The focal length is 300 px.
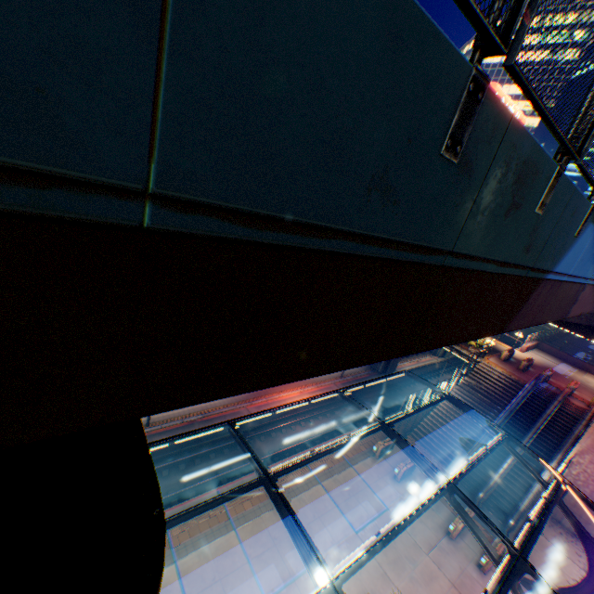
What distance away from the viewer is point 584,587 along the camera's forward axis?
14609 millimetres

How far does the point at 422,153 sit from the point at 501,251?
2.37 meters

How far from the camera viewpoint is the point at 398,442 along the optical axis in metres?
14.6

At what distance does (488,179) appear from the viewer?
2.82 meters

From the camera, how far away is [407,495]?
20.0 meters

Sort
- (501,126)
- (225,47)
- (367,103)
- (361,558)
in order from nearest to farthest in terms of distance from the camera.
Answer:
(225,47), (367,103), (501,126), (361,558)

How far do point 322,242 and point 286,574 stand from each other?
18244 millimetres

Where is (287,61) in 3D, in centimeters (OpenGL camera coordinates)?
(-4, 107, -135)

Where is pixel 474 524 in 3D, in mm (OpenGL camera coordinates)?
(7191, -9218, -12016)

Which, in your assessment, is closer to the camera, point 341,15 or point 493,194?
point 341,15

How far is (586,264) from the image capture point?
23.4ft

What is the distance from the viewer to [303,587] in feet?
45.5

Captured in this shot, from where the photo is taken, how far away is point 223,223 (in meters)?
1.53

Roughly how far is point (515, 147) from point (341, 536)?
1997 centimetres

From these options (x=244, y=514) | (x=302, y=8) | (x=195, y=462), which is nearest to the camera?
(x=302, y=8)

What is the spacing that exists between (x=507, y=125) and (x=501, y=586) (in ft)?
45.5

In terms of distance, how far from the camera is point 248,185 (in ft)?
4.89

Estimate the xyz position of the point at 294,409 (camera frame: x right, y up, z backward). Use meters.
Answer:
(-0.20, -9.94, -26.17)

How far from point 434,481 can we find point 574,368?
33745mm

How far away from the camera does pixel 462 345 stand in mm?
31531

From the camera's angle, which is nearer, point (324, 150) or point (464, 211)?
point (324, 150)

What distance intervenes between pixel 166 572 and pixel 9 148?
59.5ft
